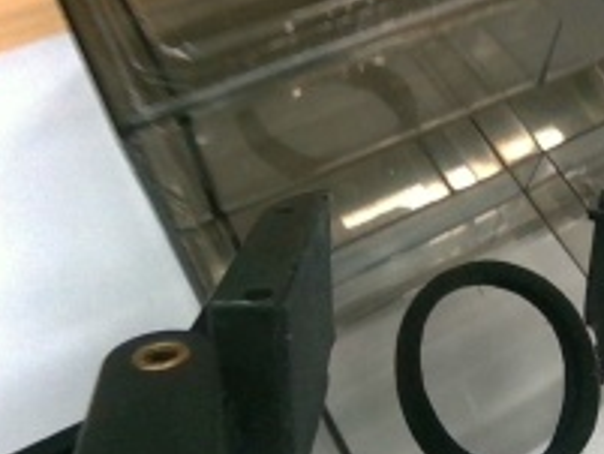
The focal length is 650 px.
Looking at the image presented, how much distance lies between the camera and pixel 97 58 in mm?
98

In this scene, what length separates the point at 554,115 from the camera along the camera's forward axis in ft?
0.481

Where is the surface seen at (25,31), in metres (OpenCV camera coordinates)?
(-0.109, -0.079, 0.280)

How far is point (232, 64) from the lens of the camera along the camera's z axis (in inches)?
3.80

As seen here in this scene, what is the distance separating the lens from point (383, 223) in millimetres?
155

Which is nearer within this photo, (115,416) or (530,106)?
(115,416)

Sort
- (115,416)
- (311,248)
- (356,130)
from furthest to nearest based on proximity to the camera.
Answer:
1. (356,130)
2. (311,248)
3. (115,416)

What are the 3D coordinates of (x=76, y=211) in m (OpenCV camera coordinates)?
(-0.067, -0.005, 0.212)

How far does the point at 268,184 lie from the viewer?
11.6 centimetres

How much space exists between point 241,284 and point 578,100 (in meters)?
0.105

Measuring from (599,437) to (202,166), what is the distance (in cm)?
13.0

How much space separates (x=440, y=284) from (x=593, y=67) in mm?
59

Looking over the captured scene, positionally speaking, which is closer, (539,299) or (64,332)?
(539,299)

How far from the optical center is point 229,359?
0.250 ft

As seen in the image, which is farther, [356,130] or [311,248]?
[356,130]

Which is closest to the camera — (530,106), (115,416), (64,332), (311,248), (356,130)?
(115,416)

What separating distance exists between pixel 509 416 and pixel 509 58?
9.9 cm

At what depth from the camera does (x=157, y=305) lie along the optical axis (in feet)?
0.637

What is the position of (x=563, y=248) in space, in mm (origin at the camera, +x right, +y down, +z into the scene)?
(81, 7, 193)

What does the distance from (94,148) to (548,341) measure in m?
0.155

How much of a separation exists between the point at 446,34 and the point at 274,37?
0.096ft

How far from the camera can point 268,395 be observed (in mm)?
77

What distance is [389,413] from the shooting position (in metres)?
0.173
